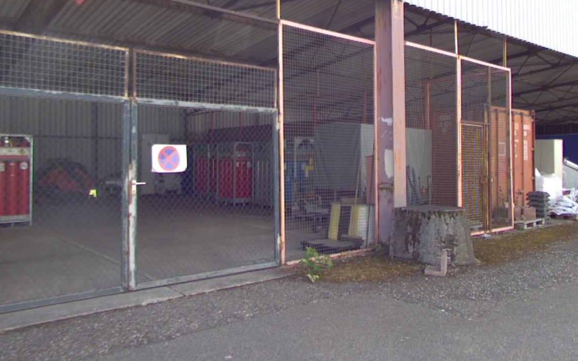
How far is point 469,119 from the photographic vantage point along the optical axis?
11.2 meters

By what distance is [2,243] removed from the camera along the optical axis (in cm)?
840

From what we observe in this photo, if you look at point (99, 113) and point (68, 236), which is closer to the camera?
point (68, 236)

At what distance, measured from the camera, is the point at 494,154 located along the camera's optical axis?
36.8 ft

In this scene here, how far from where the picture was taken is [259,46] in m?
15.5

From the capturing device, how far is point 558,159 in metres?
14.3

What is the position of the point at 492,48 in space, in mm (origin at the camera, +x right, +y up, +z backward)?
(7207, 4525, -17438)

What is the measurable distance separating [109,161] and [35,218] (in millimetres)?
7556

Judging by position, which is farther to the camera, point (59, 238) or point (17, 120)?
point (17, 120)

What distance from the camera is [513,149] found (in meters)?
11.8

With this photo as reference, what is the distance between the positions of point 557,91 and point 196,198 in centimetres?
2092

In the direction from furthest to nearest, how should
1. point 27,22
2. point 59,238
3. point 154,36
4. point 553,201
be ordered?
point 154,36, point 553,201, point 27,22, point 59,238

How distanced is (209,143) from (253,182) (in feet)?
12.3

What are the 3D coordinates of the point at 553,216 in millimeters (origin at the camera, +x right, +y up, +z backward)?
(5895, -769, -11240)

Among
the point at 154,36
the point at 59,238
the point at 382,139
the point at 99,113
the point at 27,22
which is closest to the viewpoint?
the point at 382,139

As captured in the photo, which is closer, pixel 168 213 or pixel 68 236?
pixel 68 236

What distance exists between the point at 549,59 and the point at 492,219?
981 centimetres

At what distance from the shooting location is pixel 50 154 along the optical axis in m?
17.8

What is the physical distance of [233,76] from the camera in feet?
59.3

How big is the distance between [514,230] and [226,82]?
11.9 meters

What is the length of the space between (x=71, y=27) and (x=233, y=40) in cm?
449

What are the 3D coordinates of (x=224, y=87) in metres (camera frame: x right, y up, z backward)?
(-2.73, 3.78, -20.69)

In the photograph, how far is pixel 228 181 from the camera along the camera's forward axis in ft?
49.7
